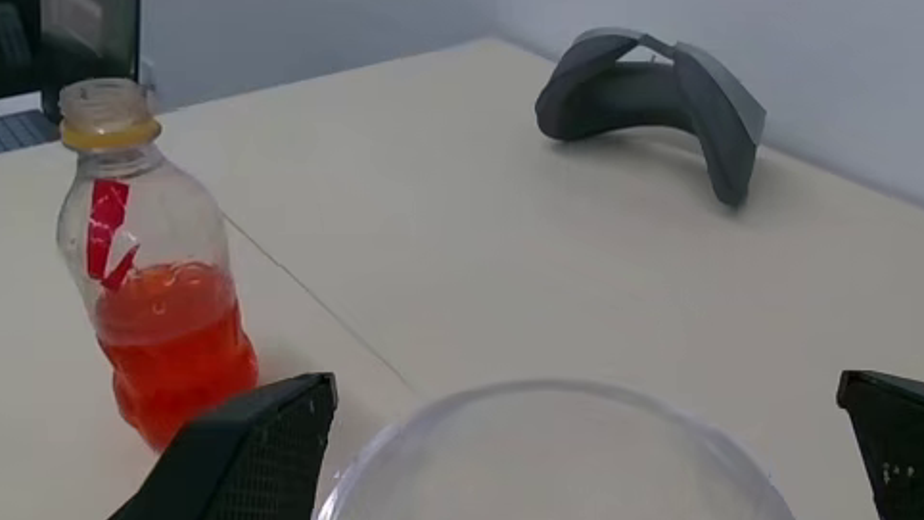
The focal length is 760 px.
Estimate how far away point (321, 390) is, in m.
0.098
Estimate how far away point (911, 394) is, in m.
0.088
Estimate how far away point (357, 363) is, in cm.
38.3
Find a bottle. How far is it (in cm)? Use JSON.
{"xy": [142, 227], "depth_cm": 26.2}
